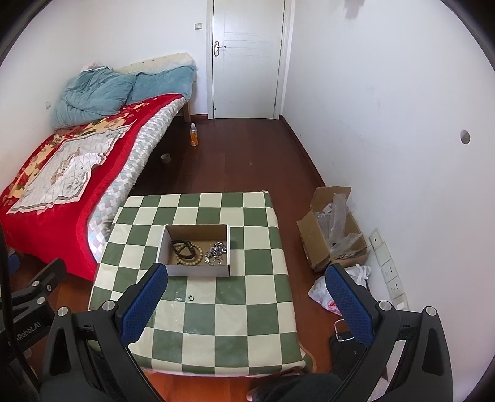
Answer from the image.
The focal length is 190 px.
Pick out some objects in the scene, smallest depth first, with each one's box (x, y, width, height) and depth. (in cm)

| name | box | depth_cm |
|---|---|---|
| wooden bead bracelet | [176, 243, 28, 23] | 49.4 |
| silver chain jewelry | [205, 242, 22, 23] | 52.4 |
| brown cardboard box | [157, 225, 73, 52] | 54.0 |
| white power strip | [369, 228, 40, 82] | 58.7 |
| black bag | [329, 323, 37, 58] | 62.4 |
| white plastic bag | [308, 264, 63, 52] | 80.5 |
| brown cardboard box | [297, 187, 71, 85] | 87.0 |
| blue pillow | [126, 66, 69, 39] | 162.4 |

